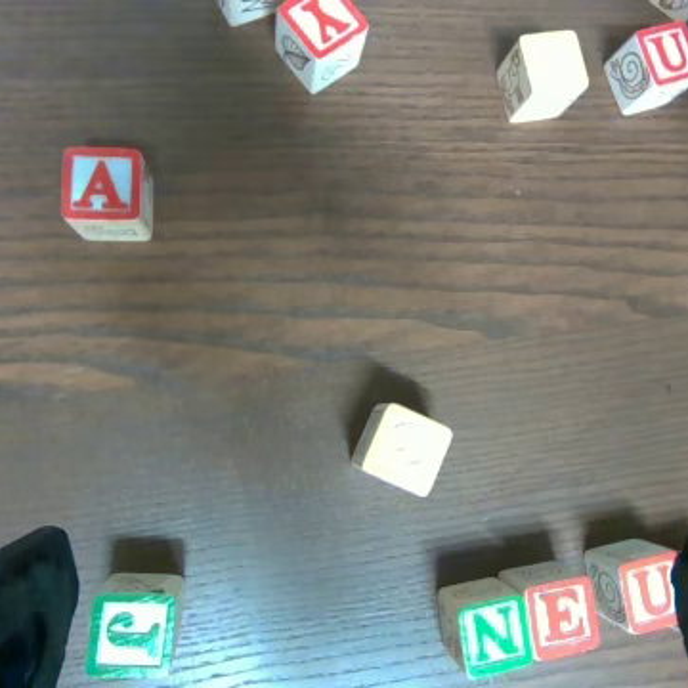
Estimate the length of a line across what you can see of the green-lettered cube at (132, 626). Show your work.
Physical size ≈ 3.1 cm
Endpoints: (90, 624), (176, 629)
Apparent size = √((176 − 90)² + (629 − 624)²) = 86 px
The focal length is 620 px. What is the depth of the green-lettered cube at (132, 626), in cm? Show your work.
Distance from the camera = focal length × physical size ÷ apparent size = 620 × 3.1 ÷ 86 = 22.3 cm
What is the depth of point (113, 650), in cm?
22.6
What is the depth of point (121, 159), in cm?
24.3
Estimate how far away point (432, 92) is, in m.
0.31
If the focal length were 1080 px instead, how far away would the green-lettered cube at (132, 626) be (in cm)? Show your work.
Distance from the camera = focal length × physical size ÷ apparent size = 1080 × 3.1 ÷ 86 = 38.9 cm
